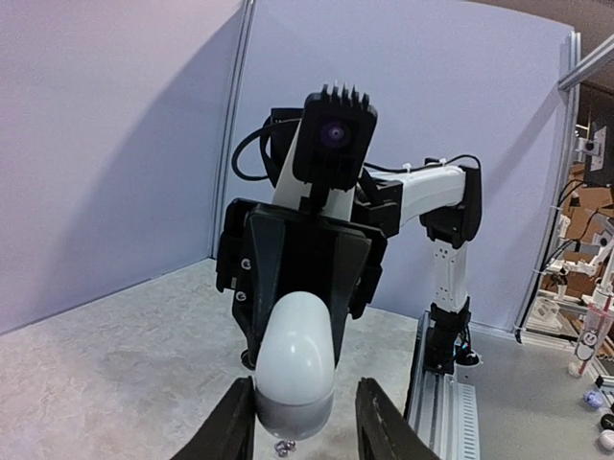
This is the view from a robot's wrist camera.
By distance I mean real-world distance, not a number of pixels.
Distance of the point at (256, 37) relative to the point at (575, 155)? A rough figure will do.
41 inches.
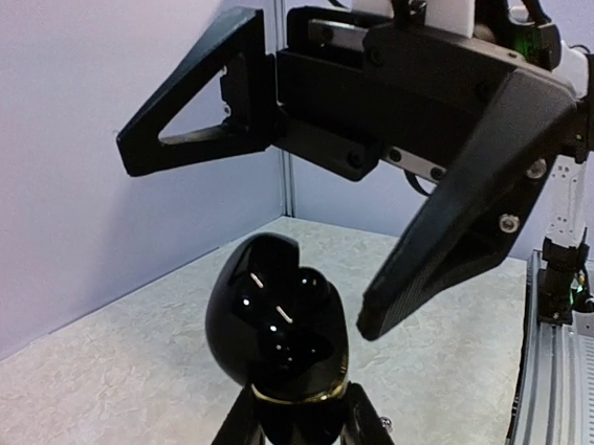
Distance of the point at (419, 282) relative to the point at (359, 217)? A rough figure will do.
37 inches.
